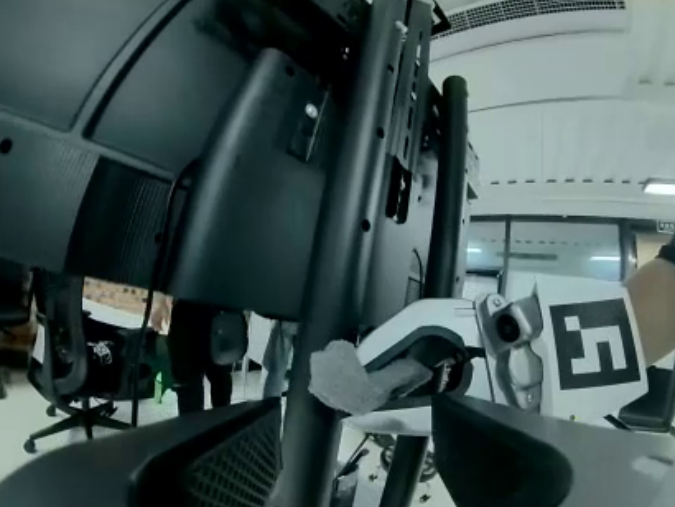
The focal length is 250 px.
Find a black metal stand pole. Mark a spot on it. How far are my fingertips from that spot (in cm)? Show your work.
Where the fingertips would meet: pixel (375, 394), depth ≈ 11.0 cm
Black metal stand pole: pixel (338, 272), depth ≈ 18.8 cm
Ahead = object depth - fingertip depth = 18.8 - 11.0 = 7.8 cm
Right of the fingertips ≈ -2.3 cm
Down from the fingertips ≈ -5.9 cm
Distance = √(ahead² + right² + down²) = √(7.8² + (-2.3)² + (-5.9)²) = 10.0 cm
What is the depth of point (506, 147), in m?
2.35
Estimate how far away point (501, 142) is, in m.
2.30
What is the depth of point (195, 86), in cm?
19.9
